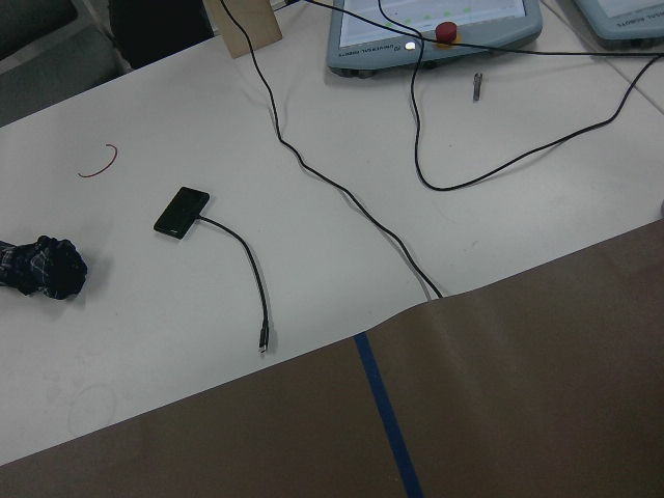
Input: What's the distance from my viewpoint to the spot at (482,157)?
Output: about 0.58 m
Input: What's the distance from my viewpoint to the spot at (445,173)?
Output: about 0.58 m
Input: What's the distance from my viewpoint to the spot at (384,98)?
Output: about 0.68 m
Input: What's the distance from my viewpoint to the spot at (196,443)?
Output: about 0.37 m
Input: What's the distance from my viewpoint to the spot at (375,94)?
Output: about 0.69 m
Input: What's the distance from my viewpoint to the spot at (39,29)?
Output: about 1.70 m
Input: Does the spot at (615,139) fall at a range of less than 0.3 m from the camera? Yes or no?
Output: no
